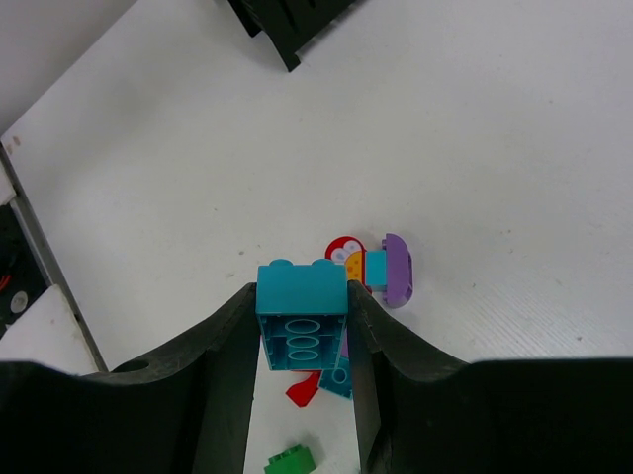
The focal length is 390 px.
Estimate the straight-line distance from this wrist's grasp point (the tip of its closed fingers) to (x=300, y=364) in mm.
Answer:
42

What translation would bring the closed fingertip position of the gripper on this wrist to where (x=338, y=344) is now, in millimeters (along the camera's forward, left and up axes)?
(4, -13, -22)

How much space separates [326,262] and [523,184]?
0.291 metres

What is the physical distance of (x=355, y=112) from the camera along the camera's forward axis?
1.461ft

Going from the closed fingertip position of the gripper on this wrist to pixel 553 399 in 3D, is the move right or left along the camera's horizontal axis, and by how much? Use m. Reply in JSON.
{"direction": "right", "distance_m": 0.024}

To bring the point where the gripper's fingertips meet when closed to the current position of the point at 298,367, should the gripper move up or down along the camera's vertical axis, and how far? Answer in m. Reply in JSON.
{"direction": "down", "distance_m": 0.037}

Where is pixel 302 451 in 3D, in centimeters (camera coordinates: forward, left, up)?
(33.4, 1.4, -18.3)

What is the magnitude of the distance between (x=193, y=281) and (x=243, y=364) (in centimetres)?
36.0

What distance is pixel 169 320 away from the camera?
17.32 inches

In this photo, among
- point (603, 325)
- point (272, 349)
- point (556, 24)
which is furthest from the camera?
point (556, 24)

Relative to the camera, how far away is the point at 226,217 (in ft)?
1.507

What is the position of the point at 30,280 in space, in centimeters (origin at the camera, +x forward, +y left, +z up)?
(52.7, 39.3, -5.6)

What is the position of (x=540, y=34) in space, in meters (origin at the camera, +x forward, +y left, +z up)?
(0.400, -0.230, 0.213)

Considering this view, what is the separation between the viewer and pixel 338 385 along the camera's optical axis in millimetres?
335

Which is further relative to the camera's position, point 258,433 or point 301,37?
point 301,37

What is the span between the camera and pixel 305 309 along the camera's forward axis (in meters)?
0.131

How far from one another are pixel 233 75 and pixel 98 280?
32.5cm

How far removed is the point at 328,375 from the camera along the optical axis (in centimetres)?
34.1

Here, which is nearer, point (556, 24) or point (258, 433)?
point (258, 433)

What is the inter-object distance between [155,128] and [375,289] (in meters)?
0.398

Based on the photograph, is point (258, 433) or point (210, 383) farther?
point (258, 433)

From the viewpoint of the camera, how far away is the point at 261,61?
0.522m

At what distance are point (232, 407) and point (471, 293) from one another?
0.960ft

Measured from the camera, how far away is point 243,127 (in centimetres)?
49.4

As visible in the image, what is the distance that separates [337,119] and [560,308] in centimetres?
29.4

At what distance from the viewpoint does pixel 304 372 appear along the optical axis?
37.0cm

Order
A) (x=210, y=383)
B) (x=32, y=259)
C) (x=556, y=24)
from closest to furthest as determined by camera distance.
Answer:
(x=210, y=383) → (x=556, y=24) → (x=32, y=259)
